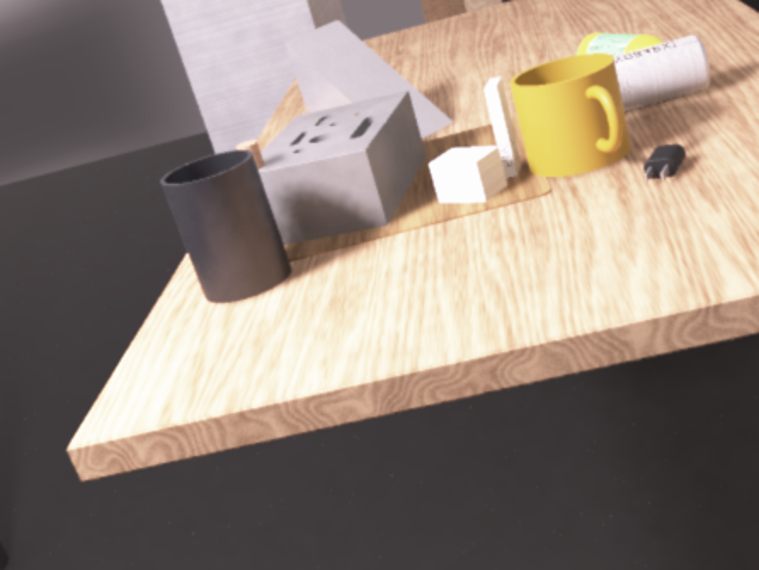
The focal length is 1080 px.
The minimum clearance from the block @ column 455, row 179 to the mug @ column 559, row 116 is 0.027 m.
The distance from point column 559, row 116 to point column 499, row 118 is 0.058 m.
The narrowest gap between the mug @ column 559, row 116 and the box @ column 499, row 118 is 0.009 m.
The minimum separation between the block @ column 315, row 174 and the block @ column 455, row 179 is 0.040 m.
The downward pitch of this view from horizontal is 21°.
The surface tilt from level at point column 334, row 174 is 90°.
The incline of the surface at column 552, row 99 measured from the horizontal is 90°.
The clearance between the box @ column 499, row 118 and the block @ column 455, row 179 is 0.015 m.
